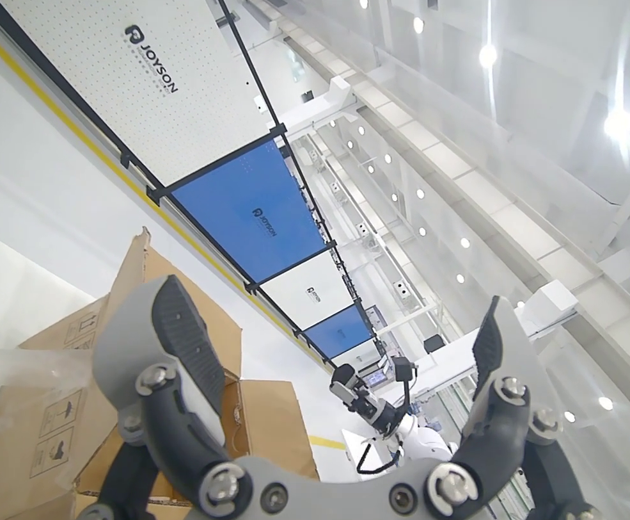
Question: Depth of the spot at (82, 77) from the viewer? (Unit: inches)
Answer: Around 74.9 in.

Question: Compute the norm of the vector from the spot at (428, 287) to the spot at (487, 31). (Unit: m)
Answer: It's about 4.894 m.

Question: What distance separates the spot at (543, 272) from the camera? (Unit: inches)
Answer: 180.8 in.

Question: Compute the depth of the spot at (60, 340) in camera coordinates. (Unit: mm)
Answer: Close to 352 mm.

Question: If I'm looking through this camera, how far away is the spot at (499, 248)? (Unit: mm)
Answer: I'd estimate 5454 mm.

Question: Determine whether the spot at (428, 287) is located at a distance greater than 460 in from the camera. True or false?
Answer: false

